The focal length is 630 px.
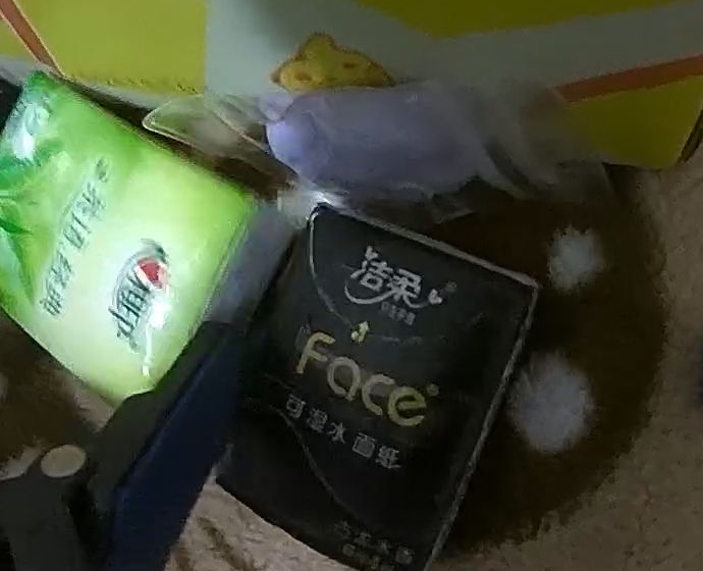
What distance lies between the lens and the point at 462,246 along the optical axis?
0.13m

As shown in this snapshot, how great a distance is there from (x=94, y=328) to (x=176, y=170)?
0.04 m

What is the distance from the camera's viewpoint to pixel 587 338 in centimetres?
11.7

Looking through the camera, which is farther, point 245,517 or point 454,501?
point 245,517

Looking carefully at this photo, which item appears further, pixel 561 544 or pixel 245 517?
pixel 245 517

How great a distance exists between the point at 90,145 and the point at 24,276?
31 millimetres

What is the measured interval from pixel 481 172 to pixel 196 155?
62 mm

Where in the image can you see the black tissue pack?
(380, 390)

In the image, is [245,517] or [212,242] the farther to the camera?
[245,517]

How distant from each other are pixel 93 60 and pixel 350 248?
0.07 metres

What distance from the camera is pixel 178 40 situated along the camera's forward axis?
0.10m

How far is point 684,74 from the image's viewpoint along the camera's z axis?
0.07 metres

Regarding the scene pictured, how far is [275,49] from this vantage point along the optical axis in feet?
0.31

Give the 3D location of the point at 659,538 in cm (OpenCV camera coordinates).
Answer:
(5.7, 5.4, 10.8)

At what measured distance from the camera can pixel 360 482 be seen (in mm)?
112

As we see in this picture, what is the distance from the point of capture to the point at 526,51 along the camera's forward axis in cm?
7.8

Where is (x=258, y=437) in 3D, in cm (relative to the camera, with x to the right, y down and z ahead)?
(-1.9, 3.0, 11.9)

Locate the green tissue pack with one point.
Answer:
[115,257]

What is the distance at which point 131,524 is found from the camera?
78mm
